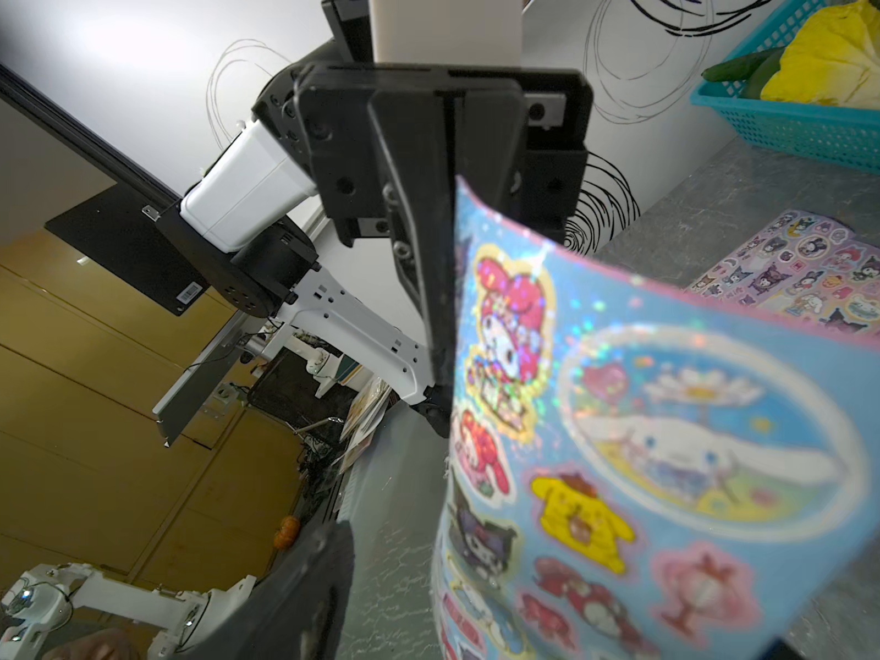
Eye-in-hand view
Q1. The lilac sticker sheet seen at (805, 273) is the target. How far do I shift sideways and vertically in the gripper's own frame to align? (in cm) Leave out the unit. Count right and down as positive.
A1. [31.5, 3.3]

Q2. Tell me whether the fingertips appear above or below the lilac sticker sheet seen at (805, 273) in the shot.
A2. below

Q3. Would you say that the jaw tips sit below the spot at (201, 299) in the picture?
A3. yes

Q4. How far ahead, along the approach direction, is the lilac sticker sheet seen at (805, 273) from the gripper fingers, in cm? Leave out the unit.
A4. 29.7

